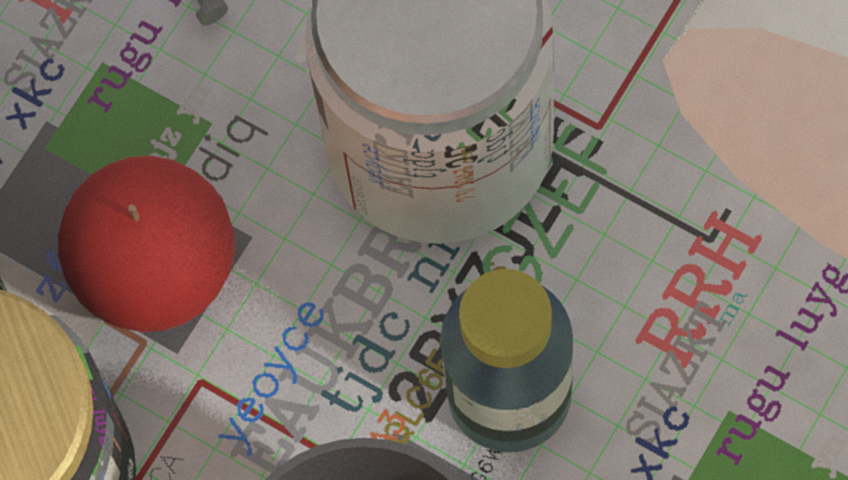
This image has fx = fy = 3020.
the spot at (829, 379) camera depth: 106.9 cm
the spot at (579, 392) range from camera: 107.1 cm
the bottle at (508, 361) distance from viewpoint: 98.3 cm
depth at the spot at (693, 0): 111.7 cm
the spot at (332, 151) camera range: 105.4 cm
